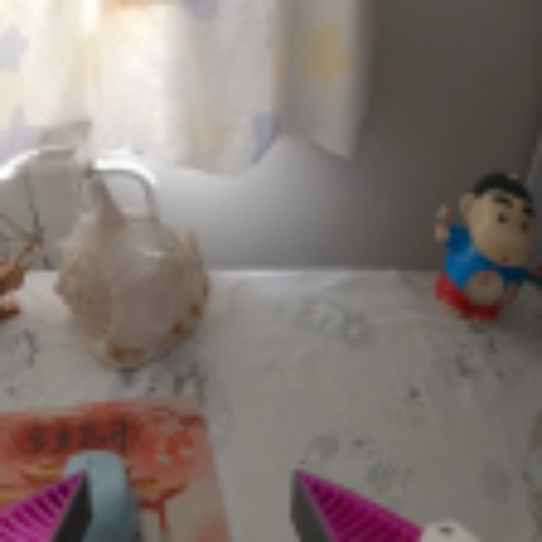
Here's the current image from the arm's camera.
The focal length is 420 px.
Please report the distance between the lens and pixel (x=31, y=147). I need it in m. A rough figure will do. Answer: about 0.64 m
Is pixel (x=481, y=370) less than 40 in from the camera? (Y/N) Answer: Y
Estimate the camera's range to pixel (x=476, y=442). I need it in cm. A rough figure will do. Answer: about 43 cm
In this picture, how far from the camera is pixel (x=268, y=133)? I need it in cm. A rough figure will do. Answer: about 66 cm
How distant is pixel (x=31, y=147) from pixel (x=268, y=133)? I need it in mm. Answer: about 412 mm
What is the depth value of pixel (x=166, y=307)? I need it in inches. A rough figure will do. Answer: about 18 in
